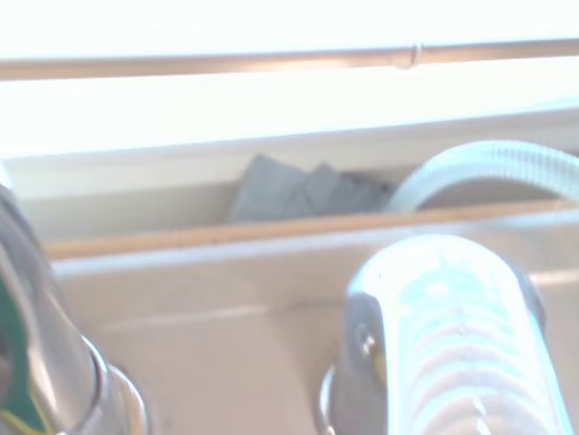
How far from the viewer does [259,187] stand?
436 millimetres

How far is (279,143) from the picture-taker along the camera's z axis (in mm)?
419

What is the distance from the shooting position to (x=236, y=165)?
430 mm

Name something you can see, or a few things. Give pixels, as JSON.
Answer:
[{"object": "handle", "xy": [459, 365]}]

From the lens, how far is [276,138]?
1.364 ft

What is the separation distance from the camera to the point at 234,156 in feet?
1.391

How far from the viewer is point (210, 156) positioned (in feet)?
1.381
